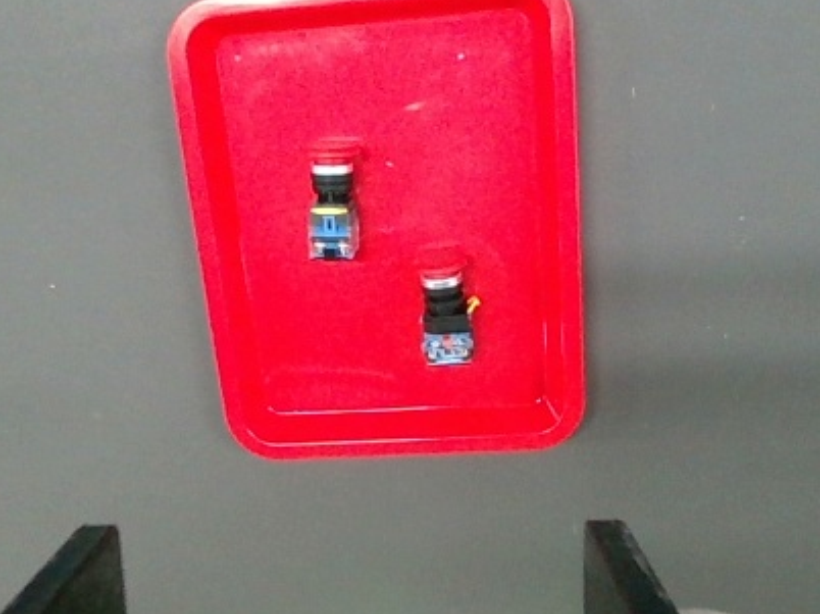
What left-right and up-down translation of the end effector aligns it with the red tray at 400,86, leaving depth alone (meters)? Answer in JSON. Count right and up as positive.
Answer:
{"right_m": 0.006, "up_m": 0.158}
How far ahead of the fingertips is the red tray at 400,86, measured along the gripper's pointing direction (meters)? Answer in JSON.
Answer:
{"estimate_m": 0.391}
